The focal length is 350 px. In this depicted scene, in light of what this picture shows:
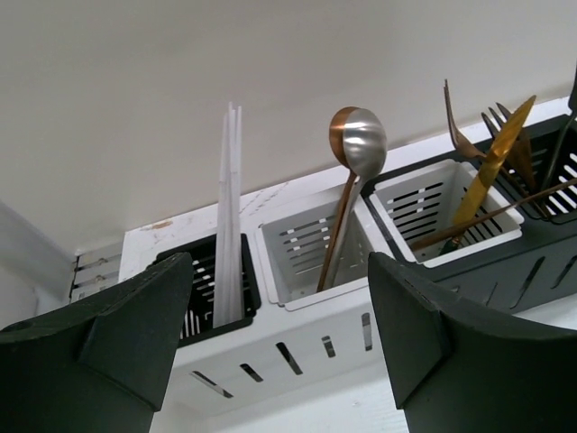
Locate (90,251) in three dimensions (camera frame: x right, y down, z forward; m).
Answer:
(-0.297, 0.044, 0.518)

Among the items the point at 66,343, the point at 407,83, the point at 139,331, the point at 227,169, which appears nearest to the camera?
the point at 66,343

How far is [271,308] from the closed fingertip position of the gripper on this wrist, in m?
0.10

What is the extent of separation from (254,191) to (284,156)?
7.0 centimetres

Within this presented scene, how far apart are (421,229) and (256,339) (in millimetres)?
196

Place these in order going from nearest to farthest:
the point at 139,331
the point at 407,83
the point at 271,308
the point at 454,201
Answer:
the point at 139,331 → the point at 271,308 → the point at 454,201 → the point at 407,83

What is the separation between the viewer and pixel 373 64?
0.40 metres

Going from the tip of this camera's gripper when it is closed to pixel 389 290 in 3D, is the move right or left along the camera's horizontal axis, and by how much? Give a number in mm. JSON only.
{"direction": "right", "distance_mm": 38}

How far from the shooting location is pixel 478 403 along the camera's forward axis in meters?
0.06

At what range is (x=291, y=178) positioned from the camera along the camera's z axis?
503 millimetres

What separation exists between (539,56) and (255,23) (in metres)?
0.37

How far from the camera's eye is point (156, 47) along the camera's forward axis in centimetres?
33.7

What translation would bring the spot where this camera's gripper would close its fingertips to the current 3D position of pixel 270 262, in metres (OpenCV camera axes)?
(-0.009, 0.015, 0.117)

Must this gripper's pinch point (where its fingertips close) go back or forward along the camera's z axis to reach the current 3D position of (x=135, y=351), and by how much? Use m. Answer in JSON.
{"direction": "back", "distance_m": 0.054}

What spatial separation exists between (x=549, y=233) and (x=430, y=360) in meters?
0.20

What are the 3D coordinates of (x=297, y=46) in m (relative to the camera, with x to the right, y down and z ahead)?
(0.006, -0.183, 0.367)

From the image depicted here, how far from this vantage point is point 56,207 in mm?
450

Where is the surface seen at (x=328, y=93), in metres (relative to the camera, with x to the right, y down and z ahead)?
(0.044, -0.151, 0.416)

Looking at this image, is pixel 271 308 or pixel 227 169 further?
pixel 227 169

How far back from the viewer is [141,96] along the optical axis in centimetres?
36.9

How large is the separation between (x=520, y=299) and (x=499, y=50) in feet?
1.03

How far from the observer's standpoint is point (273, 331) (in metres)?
0.23

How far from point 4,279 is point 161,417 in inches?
13.57

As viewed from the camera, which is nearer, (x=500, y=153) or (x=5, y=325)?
(x=500, y=153)

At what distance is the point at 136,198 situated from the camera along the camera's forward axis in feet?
1.54

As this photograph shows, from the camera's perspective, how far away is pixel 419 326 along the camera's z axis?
9.0 cm

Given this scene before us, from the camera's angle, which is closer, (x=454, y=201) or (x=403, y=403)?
(x=403, y=403)
